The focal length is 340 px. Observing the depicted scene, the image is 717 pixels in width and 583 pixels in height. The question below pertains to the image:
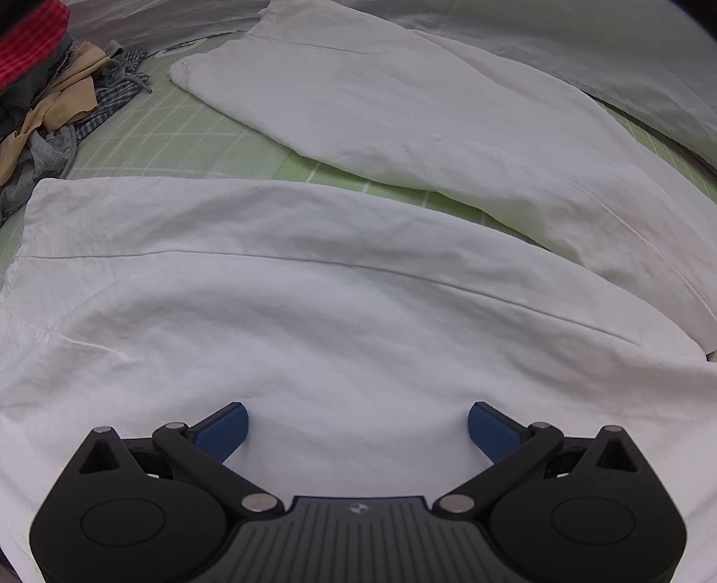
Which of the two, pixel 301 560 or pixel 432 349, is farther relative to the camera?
pixel 432 349

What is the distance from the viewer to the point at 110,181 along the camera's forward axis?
190 mm

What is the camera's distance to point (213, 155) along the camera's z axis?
0.220 metres

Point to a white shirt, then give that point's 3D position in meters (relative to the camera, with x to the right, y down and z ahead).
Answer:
(341, 323), at (-0.008, -0.002, 0.152)

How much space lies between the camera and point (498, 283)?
0.147m

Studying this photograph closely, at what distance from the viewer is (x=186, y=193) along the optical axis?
0.551 ft

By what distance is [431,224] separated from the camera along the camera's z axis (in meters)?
0.148

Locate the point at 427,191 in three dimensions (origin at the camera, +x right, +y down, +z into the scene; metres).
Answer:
(0.044, -0.088, 0.199)

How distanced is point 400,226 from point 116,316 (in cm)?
16.3

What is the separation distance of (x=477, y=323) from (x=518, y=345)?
0.075ft

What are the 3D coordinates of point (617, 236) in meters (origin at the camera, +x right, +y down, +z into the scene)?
(0.173, -0.062, 0.168)

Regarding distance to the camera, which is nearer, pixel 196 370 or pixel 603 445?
pixel 603 445

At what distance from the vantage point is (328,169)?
211 mm

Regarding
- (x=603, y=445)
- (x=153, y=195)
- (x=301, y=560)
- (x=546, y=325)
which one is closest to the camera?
(x=301, y=560)

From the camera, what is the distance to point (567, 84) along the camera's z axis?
278mm

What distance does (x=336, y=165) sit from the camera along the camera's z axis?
20.9 cm

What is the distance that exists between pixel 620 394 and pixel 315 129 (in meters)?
0.273

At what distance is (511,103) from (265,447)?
0.352m

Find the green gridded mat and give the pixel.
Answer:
(179, 135)
